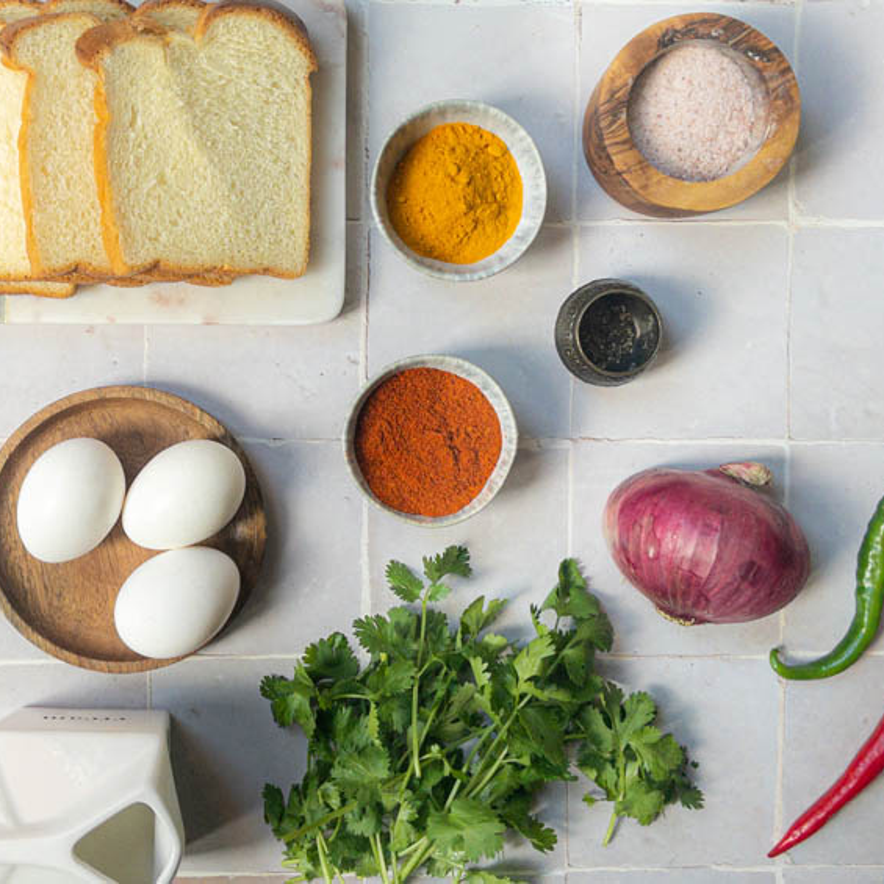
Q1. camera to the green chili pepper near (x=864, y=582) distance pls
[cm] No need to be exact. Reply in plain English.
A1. The camera is 45 centimetres from the green chili pepper near (x=864, y=582).

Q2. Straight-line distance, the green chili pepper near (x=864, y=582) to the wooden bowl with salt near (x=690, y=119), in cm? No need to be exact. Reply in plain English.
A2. The distance is about 23 centimetres.

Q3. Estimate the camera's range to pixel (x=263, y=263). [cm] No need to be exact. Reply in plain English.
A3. 42 centimetres, roughly.

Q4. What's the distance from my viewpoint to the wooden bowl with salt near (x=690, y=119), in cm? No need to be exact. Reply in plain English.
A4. Close to 41 centimetres.

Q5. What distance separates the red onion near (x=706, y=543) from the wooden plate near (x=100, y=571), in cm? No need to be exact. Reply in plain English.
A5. Roughly 27 centimetres in a straight line.

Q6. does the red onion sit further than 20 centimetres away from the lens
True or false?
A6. True

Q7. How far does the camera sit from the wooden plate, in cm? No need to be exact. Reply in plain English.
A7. 44 centimetres, roughly.

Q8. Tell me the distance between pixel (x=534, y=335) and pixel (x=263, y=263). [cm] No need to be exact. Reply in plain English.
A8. That's roughly 13 centimetres.

